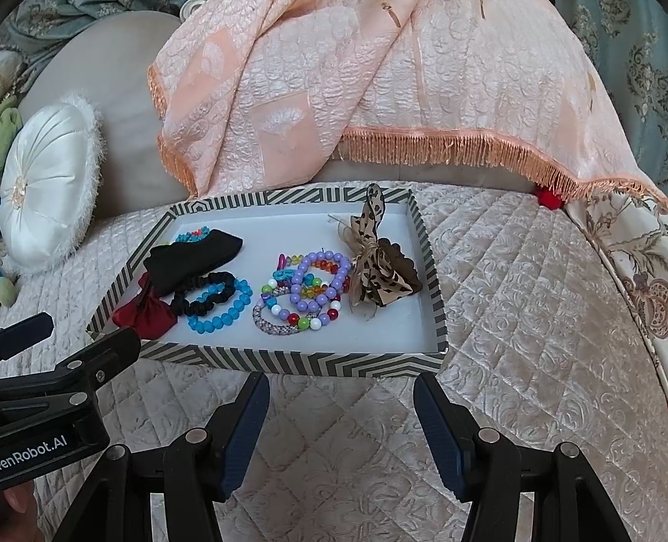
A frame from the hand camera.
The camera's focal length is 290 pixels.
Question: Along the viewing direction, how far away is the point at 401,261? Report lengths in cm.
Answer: about 25.1 cm

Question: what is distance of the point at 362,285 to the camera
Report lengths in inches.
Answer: about 8.7 in

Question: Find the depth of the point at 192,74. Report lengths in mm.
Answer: about 344 mm

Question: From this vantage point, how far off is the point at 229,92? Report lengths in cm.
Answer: about 36.5 cm

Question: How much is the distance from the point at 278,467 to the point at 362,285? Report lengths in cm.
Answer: about 14.4 cm

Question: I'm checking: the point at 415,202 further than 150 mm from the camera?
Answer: yep

